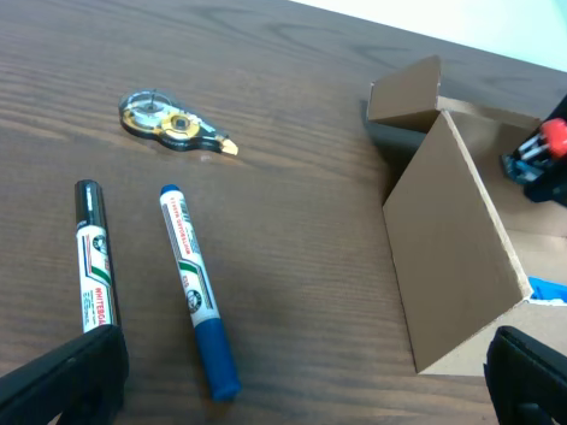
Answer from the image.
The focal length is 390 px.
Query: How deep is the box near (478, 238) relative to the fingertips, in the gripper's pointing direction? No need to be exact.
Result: Estimated 10 cm.
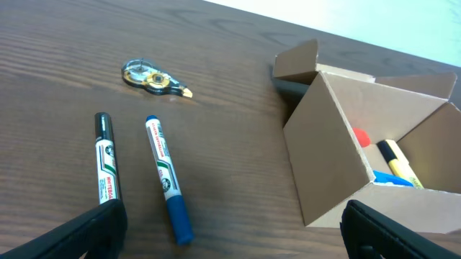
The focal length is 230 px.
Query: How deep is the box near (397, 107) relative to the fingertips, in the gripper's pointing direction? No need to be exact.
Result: Estimated 21 cm.
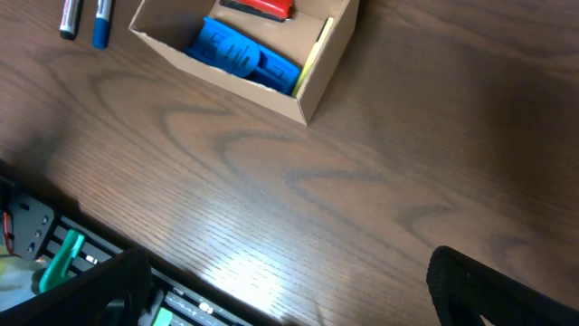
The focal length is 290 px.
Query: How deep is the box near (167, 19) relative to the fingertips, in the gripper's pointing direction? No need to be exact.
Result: Estimated 30 cm.
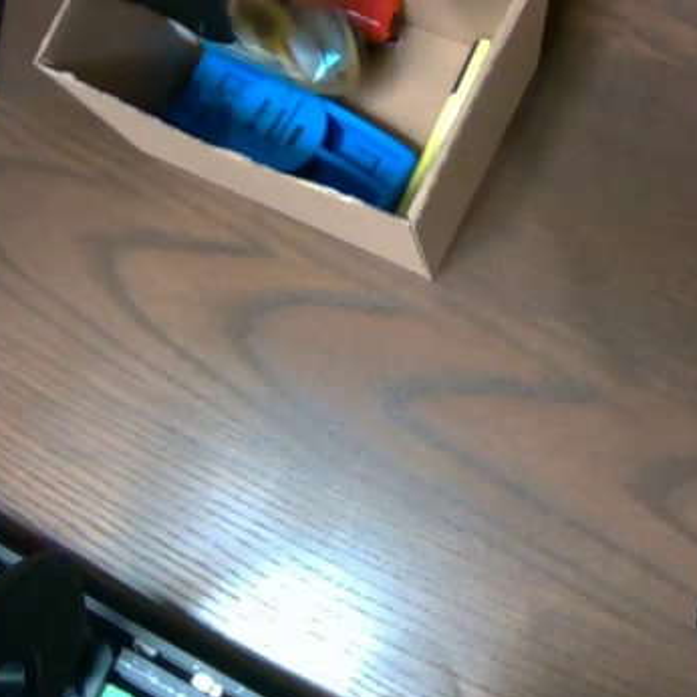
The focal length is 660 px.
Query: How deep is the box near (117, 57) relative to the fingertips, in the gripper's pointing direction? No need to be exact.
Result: Estimated 29 cm.
